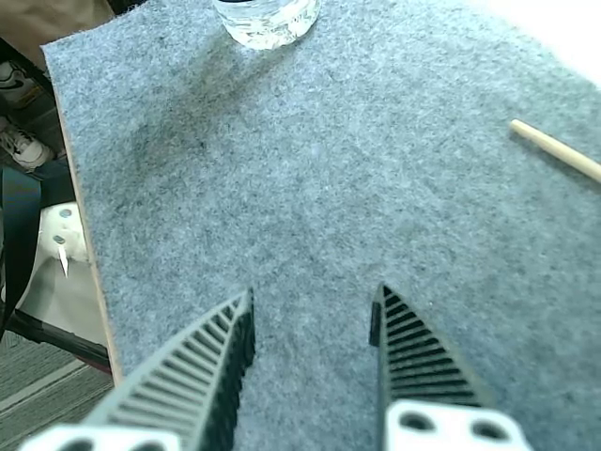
Question: I'm wondering how far point 457,427 is from point 246,233. [inches]
Answer: 5.4 inches

Question: Can you tell how far point 246,233 is from the camera (inches)?
Answer: 7.7 inches

Question: Which sits closer to the camera, point 457,427 or point 116,132, in this frame?
Answer: point 457,427

Question: How far away does point 164,201 sit from the point where this was shot (inches)?
Answer: 8.5 inches

